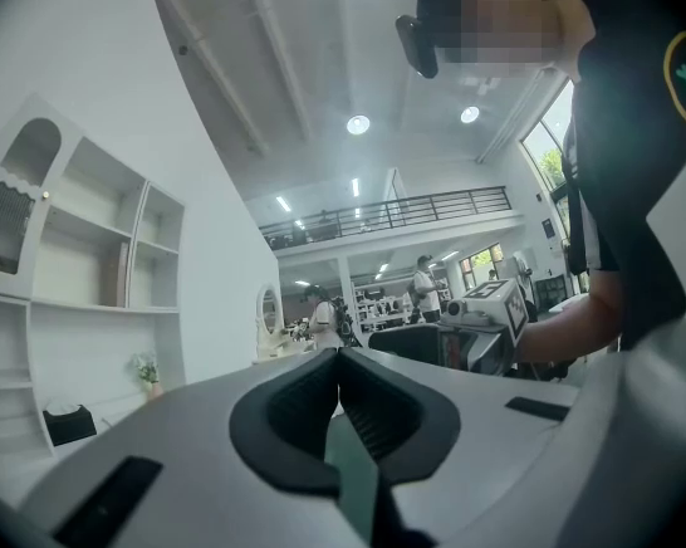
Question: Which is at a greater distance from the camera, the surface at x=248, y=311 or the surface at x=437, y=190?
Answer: The surface at x=437, y=190.

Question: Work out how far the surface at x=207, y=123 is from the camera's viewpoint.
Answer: 335cm.

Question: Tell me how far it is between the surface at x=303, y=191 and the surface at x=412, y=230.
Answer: 330cm.

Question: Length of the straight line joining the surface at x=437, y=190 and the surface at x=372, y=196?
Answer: 203cm.

